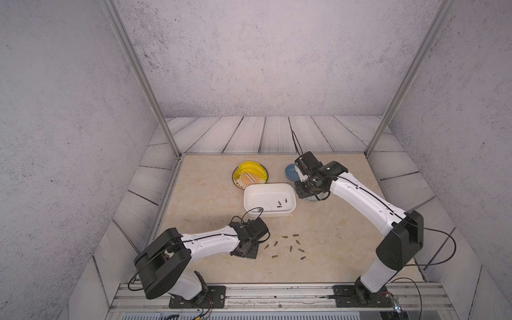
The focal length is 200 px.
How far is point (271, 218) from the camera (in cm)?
95.7
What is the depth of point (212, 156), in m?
1.238
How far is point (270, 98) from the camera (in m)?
1.003
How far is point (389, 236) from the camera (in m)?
0.441
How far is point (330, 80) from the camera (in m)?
0.935
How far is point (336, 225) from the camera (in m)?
0.933
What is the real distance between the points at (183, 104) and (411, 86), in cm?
108.0
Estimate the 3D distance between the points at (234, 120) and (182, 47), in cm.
40.1
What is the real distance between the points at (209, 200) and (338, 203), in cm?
65.3
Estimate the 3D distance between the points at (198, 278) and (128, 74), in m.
0.845
